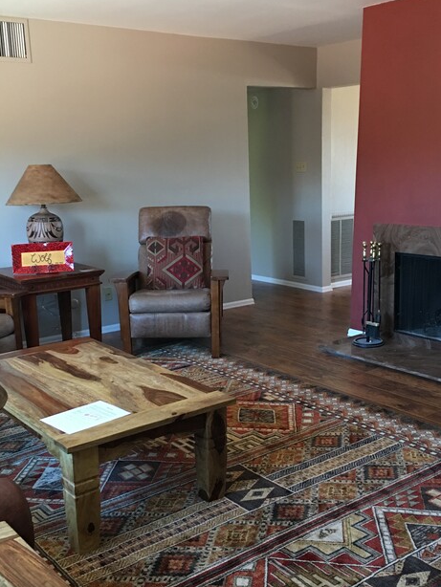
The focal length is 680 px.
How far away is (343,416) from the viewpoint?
3566mm

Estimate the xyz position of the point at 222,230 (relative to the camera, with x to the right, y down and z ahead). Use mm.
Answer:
(18, -560, 6133)

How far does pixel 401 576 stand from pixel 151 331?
9.42ft

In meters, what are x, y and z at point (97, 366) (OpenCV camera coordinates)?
(-0.57, 0.34, 3.15)

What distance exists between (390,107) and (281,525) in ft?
10.7

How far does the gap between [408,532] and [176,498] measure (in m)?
0.92

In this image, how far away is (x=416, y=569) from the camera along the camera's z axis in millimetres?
2203

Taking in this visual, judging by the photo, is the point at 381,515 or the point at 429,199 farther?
the point at 429,199

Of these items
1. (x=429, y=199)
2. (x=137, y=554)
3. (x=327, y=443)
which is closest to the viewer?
(x=137, y=554)

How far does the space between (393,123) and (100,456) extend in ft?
11.1

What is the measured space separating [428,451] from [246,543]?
44.4 inches

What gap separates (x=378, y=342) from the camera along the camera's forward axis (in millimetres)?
4800

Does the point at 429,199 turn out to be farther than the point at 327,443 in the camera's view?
Yes

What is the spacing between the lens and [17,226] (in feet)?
16.5

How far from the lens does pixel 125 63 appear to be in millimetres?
5332

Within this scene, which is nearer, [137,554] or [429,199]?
[137,554]

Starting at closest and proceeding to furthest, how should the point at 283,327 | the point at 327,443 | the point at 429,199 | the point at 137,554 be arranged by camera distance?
1. the point at 137,554
2. the point at 327,443
3. the point at 429,199
4. the point at 283,327

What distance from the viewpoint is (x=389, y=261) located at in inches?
194

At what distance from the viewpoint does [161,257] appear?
509 cm

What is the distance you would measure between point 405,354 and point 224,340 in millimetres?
1351

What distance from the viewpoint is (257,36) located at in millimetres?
5768

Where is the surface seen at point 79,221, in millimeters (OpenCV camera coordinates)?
(-1082, -554, 5292)

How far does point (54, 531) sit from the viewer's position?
8.34 ft
